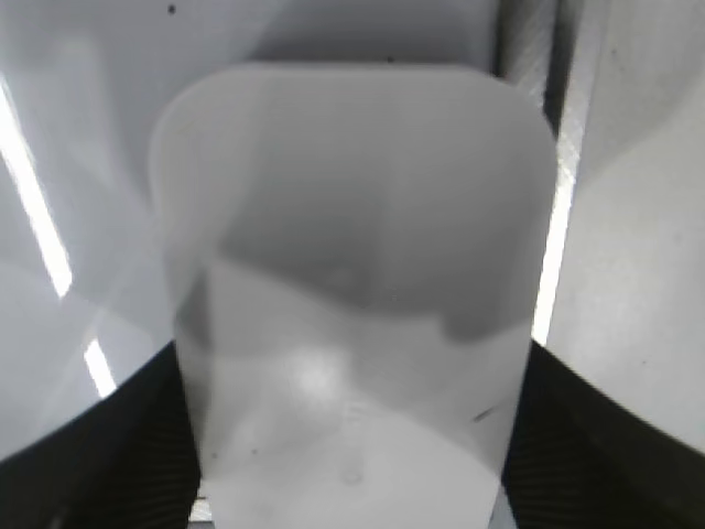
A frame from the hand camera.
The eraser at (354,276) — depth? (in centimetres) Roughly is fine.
9 cm

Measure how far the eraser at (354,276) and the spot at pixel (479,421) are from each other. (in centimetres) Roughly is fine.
4 cm

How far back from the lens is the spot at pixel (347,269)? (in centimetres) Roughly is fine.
9 cm

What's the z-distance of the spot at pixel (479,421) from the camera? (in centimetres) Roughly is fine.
10 cm

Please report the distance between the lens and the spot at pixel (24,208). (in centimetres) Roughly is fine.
12 cm

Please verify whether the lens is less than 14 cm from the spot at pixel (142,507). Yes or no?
yes

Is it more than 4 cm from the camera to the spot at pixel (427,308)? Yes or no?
yes

